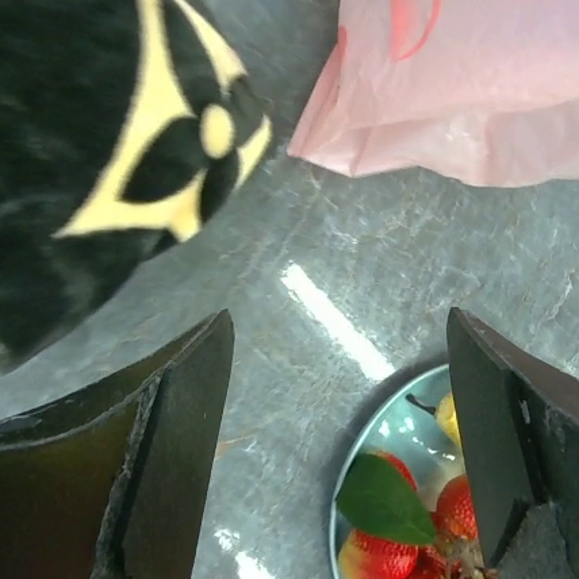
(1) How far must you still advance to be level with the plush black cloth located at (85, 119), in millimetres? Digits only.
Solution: 110
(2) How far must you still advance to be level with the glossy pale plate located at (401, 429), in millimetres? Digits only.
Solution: 53
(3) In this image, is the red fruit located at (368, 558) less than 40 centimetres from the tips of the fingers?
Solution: Yes.
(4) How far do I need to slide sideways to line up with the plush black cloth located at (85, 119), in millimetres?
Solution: 110 to the left
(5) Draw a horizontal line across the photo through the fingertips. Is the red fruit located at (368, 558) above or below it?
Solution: Below.
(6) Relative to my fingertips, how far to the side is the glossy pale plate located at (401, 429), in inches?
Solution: 1.5 to the right
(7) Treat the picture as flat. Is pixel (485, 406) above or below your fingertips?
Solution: Below.
